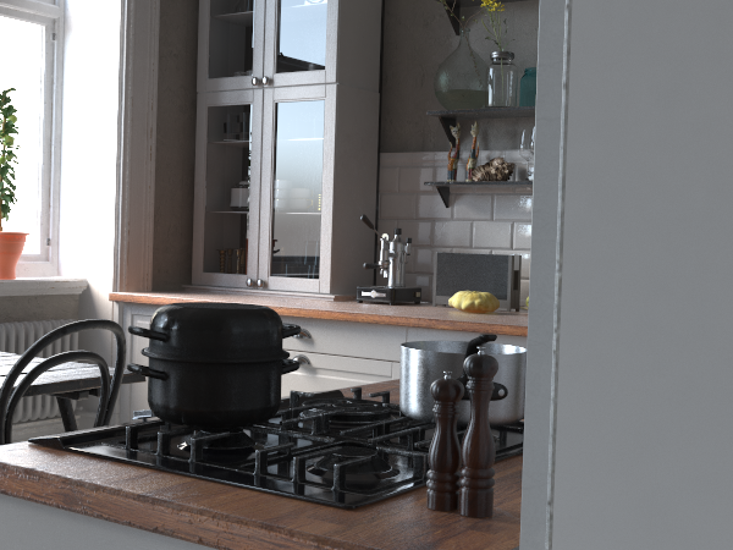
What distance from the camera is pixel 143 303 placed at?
4546 millimetres

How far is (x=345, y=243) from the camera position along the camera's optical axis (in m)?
4.70

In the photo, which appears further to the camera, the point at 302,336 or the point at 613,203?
the point at 302,336

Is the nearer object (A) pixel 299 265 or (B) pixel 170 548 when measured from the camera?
(B) pixel 170 548

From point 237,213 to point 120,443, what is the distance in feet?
11.8

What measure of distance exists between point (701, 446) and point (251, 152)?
4237 millimetres

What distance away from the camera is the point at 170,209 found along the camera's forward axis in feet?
16.5

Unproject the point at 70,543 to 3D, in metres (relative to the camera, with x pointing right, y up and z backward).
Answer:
(-0.33, -0.29, -1.18)

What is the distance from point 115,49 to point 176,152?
0.57m

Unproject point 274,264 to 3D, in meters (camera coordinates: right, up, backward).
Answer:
(-0.41, 0.05, -4.81)

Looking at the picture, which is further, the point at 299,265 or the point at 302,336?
the point at 299,265

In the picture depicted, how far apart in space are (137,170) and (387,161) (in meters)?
1.12

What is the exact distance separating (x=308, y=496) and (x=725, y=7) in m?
0.63

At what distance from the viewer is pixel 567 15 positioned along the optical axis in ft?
2.63

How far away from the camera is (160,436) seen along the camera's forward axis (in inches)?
50.5

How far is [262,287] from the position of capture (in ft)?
15.9

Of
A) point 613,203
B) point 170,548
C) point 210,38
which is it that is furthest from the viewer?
point 210,38

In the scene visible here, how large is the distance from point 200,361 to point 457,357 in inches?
13.1

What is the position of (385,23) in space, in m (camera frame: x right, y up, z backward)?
(0.09, 1.15, -4.94)

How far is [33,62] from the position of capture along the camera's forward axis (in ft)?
30.1

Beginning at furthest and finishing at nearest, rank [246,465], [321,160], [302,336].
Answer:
[321,160] → [302,336] → [246,465]

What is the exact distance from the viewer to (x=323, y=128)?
4.66 m

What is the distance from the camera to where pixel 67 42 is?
4882 mm
